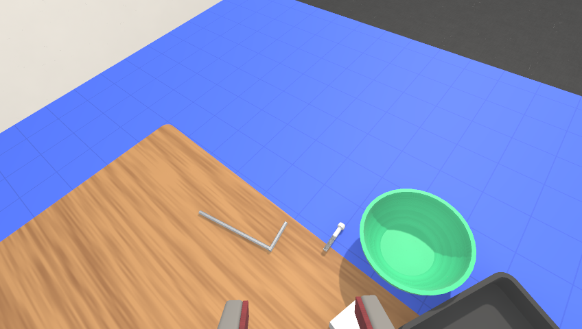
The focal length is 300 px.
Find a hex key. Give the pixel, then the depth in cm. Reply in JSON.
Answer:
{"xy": [246, 235], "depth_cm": 26.7}

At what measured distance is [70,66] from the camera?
1.466 feet

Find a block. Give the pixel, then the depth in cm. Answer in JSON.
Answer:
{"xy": [345, 319], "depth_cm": 20.5}

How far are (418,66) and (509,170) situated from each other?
0.561 ft

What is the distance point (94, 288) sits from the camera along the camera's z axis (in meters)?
0.25

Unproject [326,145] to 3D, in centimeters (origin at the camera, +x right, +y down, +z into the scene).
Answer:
(3.8, -2.0, 32.3)

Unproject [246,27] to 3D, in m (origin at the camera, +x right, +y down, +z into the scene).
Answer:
(-0.070, -0.216, 0.471)

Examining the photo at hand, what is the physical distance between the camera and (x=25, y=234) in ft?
0.94

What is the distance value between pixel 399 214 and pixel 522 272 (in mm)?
100

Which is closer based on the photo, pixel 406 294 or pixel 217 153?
pixel 406 294

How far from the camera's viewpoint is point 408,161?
304 mm

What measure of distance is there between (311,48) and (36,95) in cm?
40.1

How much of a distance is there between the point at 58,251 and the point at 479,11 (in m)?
1.97

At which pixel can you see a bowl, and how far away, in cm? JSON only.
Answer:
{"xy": [417, 242], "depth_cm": 25.1}

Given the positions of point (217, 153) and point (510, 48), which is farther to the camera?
point (510, 48)

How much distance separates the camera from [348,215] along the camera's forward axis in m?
0.27

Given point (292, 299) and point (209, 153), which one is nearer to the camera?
point (292, 299)

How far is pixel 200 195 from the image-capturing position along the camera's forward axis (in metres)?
0.30

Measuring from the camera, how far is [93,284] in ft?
0.84

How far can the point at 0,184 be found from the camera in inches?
12.79

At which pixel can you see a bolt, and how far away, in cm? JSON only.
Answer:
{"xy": [334, 236], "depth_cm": 25.9}
